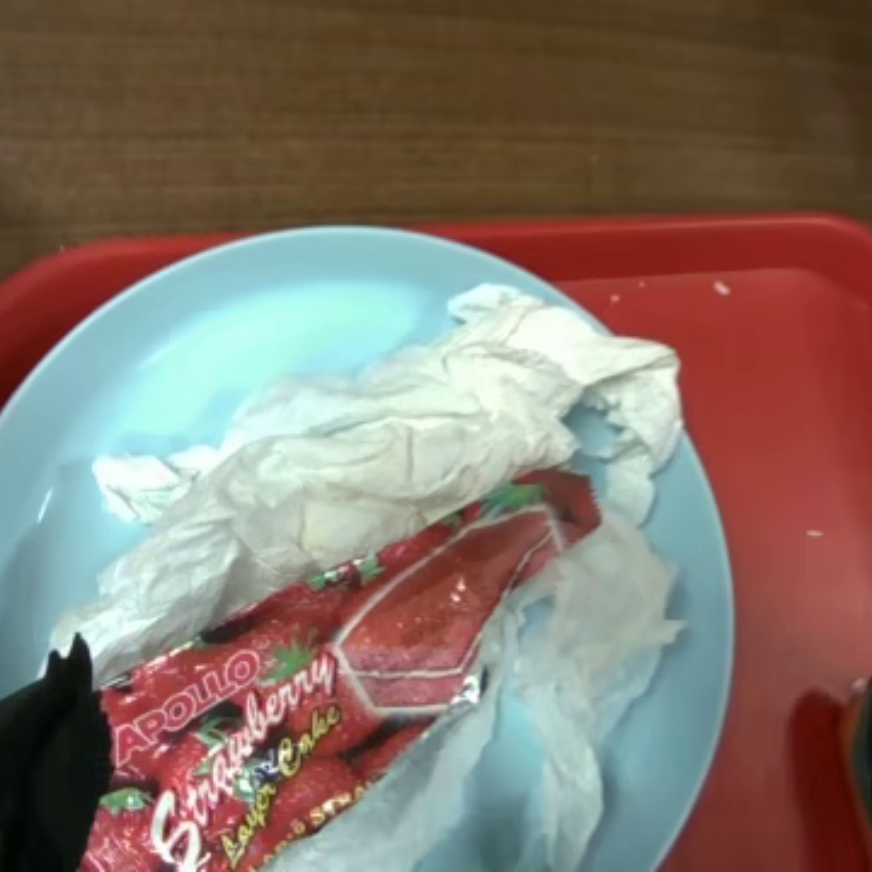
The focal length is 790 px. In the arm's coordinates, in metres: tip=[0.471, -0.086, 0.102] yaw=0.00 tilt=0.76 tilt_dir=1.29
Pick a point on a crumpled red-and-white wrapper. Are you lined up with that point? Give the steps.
Crumpled red-and-white wrapper: at (362, 633)
Where the gripper would land if it went straight down: (377, 690)
Error right in the picture ≈ -0.004 m
Error up in the picture ≈ 0.012 m
Picture right, in the arm's axes = (cos(yaw), sin(yaw)) = (cos(0.00), sin(0.00)) = (1.000, 0.000)
Picture up, in the arm's axes = (-sin(yaw), cos(yaw)) = (0.000, 1.000)
Move = error right × picture right + error up × picture up = -0.004 × (1.000, 0.000) + 0.012 × (0.000, 1.000) = (-0.004, 0.012) m
Goal = tip + move = (0.471, -0.086) + (-0.004, 0.012) = (0.467, -0.074) m
Length of the move = √((-0.004)² + 0.012²) = 0.013 m
Lined up (within 0.02 m)? 0.013 < 0.02, so yes
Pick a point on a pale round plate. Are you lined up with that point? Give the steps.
Pale round plate: at (192, 364)
Where the gripper would land if it went straight down: (377, 690)
Error right in the picture ≈ -0.047 m
Error up in the picture ≈ 0.077 m
Picture right, in the arm's axes = (cos(yaw), sin(yaw)) = (cos(0.00), sin(0.00)) = (1.000, 0.000)
Picture up, in the arm's axes = (-sin(yaw), cos(yaw)) = (0.000, 1.000)
Move = error right × picture right + error up × picture up = -0.047 × (1.000, 0.000) + 0.077 × (0.000, 1.000) = (-0.047, 0.077) m
Goal = tip + move = (0.471, -0.086) + (-0.047, 0.077) = (0.424, -0.009) m
Length of the move = √((-0.047)² + 0.077²) = 0.090 m
Lined up (within 0.02 m)? 0.090 ≥ 0.02, so no
